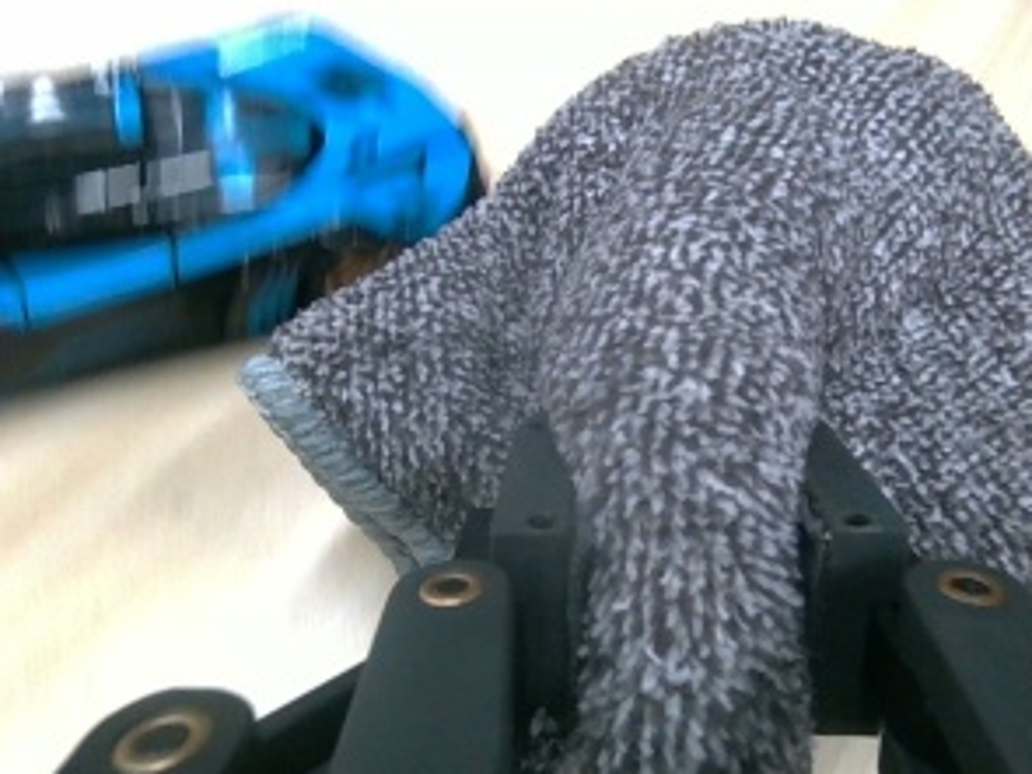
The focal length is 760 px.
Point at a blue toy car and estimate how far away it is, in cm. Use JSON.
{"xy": [113, 211], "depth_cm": 13.7}
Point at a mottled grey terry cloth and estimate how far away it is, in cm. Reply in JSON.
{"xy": [750, 260], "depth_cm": 9.1}
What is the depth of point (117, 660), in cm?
12.7
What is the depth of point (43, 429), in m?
0.146
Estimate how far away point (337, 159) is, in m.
0.154
